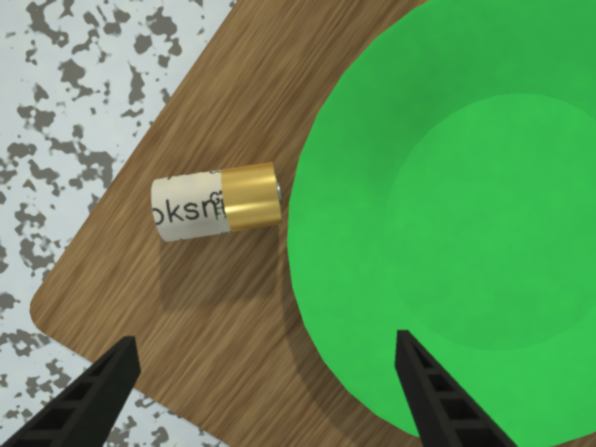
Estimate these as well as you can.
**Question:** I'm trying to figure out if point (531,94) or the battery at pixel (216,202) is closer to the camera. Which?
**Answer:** battery at pixel (216,202)

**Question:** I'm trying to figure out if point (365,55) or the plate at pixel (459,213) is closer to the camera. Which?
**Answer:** point (365,55)

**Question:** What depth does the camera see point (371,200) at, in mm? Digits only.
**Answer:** 219

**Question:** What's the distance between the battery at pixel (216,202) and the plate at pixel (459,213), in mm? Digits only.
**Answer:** 139

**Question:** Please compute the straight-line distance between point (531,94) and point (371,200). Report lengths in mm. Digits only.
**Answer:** 108

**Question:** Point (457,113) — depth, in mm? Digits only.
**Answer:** 218

